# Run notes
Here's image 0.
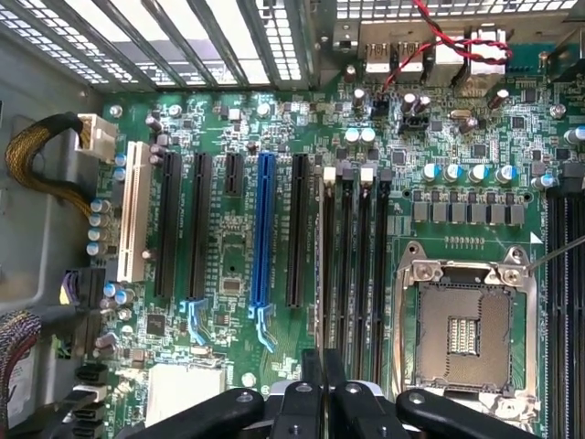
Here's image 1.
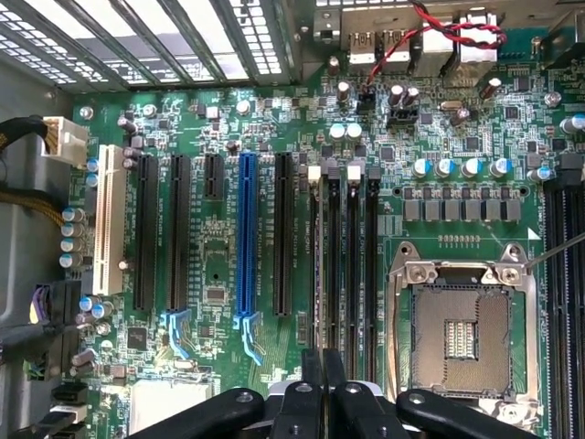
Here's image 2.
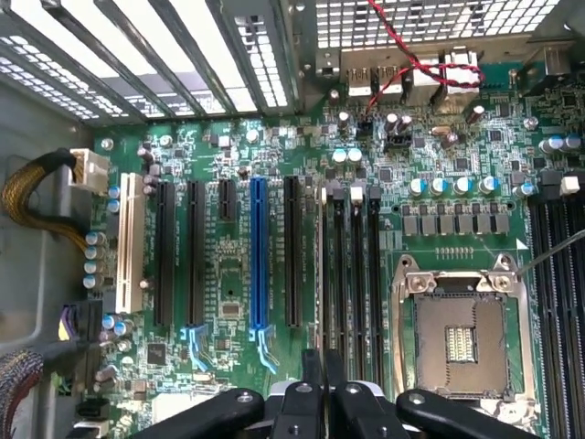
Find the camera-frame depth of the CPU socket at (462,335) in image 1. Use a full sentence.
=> Looking through the camera, the CPU socket at (462,335) in image 1 is about 191 millimeters away.
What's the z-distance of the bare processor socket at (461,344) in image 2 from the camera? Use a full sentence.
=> The bare processor socket at (461,344) in image 2 has a depth from the camera of 206 millimeters.
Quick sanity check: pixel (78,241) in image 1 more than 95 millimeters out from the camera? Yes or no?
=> yes
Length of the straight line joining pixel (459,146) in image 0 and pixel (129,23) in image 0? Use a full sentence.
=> The Euclidean distance from pixel (459,146) in image 0 to pixel (129,23) in image 0 measures 186 millimeters.
